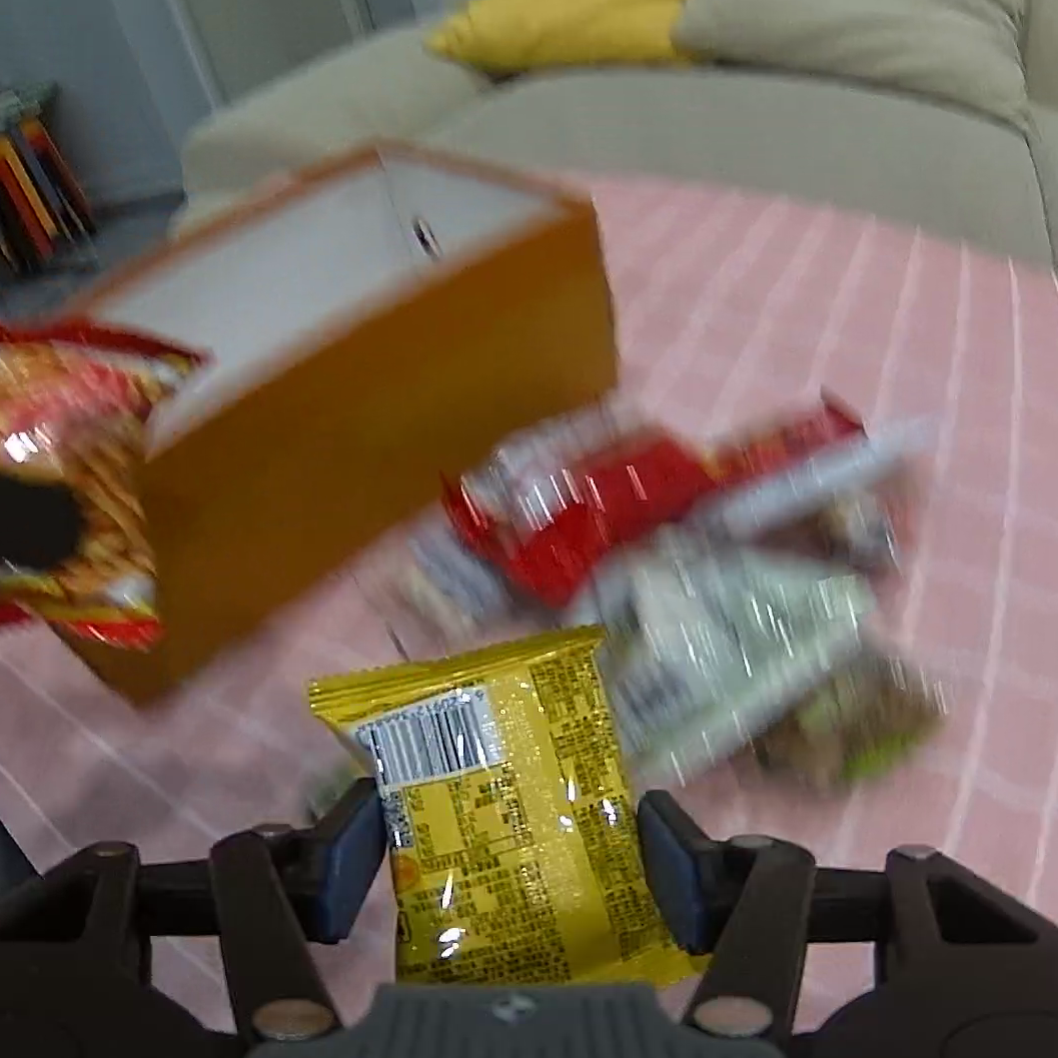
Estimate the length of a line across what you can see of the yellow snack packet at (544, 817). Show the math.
True size: about 4.7 cm
Edge pixels: (391, 860), (630, 794)
Size in the image = sqrt((630 - 391)^2 + (860 - 794)^2) = 248 px
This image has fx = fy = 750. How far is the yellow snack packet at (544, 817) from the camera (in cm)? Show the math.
Depth = focal length * true size / size in the image = 750 * 4.7 / 248 = 14.2 cm
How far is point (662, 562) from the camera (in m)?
0.243
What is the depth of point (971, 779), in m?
0.233
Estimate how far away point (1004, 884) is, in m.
0.210
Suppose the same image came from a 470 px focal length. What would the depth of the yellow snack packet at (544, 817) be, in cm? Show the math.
Depth = focal length * true size / size in the image = 470 * 4.7 / 248 = 8.9 cm
